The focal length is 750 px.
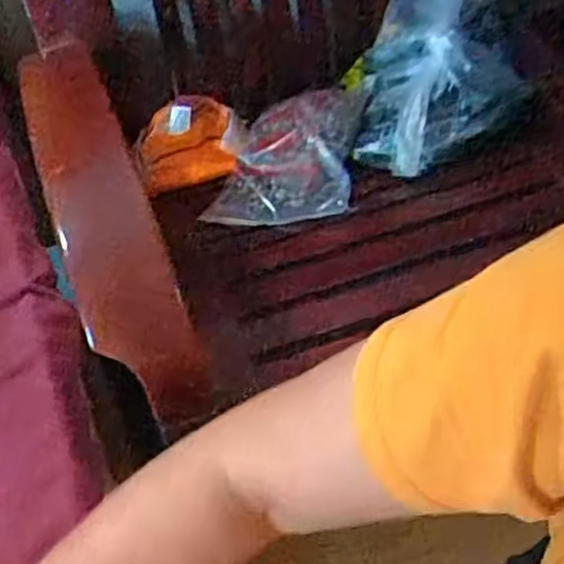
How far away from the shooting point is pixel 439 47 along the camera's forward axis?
843mm

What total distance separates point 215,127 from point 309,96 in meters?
0.120

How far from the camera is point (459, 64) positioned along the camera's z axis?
838mm

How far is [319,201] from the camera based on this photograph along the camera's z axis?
0.864 m

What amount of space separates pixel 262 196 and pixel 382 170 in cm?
14.3

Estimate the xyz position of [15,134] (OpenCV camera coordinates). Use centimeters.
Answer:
(-28.9, -16.1, 80.1)

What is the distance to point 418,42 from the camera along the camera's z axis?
85.7 cm

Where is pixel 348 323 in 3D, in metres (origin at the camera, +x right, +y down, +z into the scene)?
(0.066, 0.042, 0.750)

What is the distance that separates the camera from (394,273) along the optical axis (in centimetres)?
78.3

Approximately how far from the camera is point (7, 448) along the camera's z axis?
0.541 m

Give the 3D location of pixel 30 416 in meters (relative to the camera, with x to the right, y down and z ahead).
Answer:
(-0.197, 0.105, 0.565)

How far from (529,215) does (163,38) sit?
652mm

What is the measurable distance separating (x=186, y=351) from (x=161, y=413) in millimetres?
64

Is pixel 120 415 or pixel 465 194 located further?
pixel 465 194

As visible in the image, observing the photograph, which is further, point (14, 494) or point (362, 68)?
point (362, 68)

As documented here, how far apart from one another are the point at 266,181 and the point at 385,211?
0.474 ft

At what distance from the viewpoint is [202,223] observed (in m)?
0.867

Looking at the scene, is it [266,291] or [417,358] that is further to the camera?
[266,291]

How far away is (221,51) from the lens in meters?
1.303

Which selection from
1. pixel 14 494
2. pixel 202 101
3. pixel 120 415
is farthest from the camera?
pixel 202 101

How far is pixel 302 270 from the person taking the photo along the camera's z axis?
0.791 metres

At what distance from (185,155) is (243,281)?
0.757 feet

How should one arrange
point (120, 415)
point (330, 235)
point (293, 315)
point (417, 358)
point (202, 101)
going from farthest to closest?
point (202, 101) → point (330, 235) → point (293, 315) → point (120, 415) → point (417, 358)
